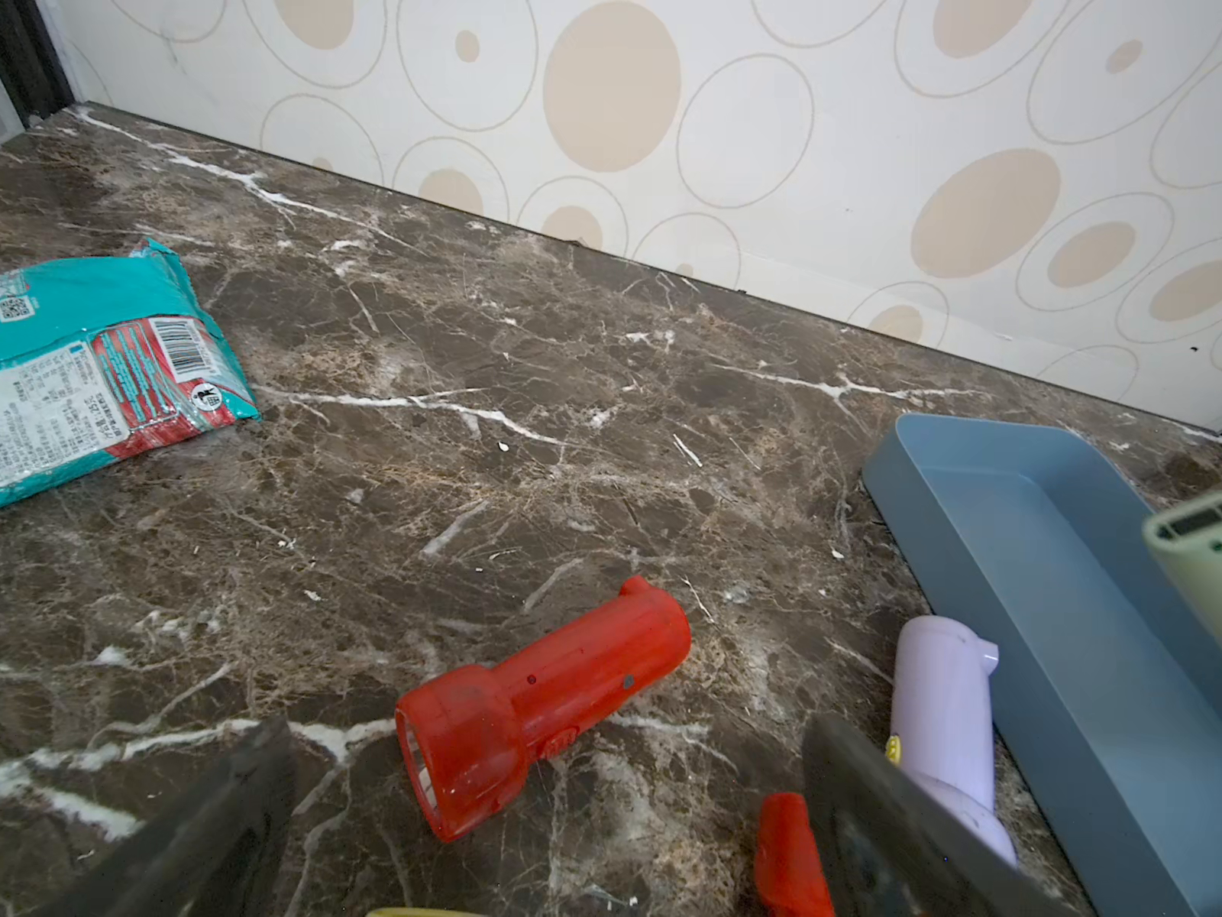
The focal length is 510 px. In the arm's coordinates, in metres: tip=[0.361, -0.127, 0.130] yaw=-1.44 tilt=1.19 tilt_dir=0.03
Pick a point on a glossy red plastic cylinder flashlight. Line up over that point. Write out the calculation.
Glossy red plastic cylinder flashlight: at (480, 720)
Going straight down, the gripper lands at: (475, 819)
Gap right in the image: about -0.003 m
Gap up in the image: about 0.025 m
Image right, in the arm's axes = (cos(yaw), sin(yaw)) = (cos(-1.44), sin(-1.44)) = (0.130, -0.991)
Image up, in the arm's axes = (-sin(yaw), cos(yaw)) = (0.991, 0.130)
Move = gap right * image right + gap up * image up = -0.003 * (0.130, -0.991) + 0.025 * (0.991, 0.130) = (0.024, 0.006) m
Goal = tip + move = (0.361, -0.127) + (0.024, 0.006) = (0.385, -0.121) m
Distance to move = sqrt(0.024^2 + 0.006^2) = 0.025 m
Lined up already (within 0.02 m)? 0.025 >= 0.02, so no
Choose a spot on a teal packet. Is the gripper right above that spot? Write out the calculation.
Teal packet: at (1, 383)
Going straight down, the gripper lands at: (475, 819)
Gap right in the image: about -0.212 m
Gap up in the image: about 0.138 m
Image right, in the arm's axes = (cos(yaw), sin(yaw)) = (cos(-1.44), sin(-1.44)) = (0.130, -0.991)
Image up, in the arm's axes = (-sin(yaw), cos(yaw)) = (0.991, 0.130)
Move = gap right * image right + gap up * image up = -0.212 * (0.130, -0.991) + 0.138 * (0.991, 0.130) = (0.109, 0.228) m
Goal = tip + move = (0.361, -0.127) + (0.109, 0.228) = (0.470, 0.101) m
Distance to move = sqrt(0.109^2 + 0.228^2) = 0.253 m
Lined up (within 0.02 m)? 0.253 >= 0.02, so no
